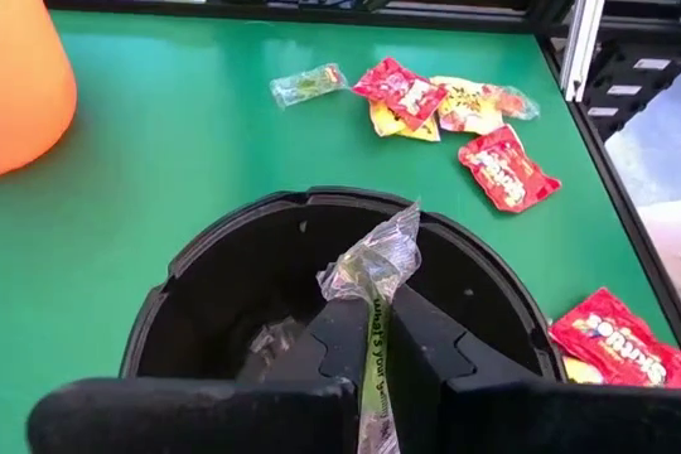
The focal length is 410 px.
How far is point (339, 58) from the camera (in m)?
0.43
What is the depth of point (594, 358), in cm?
28.9
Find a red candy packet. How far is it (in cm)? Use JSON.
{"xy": [389, 83], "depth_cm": 39.5}
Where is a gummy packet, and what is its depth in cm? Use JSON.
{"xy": [294, 88], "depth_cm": 40.4}
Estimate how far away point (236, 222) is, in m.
0.19
